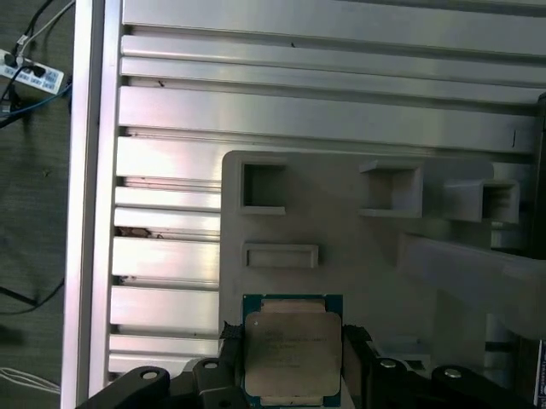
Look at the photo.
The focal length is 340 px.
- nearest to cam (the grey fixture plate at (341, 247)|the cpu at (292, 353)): The cpu.
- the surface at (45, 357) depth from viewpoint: 1.10 metres.
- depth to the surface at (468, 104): 0.27 metres.
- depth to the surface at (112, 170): 0.27 metres.
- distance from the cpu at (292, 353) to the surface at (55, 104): 1.21 metres.
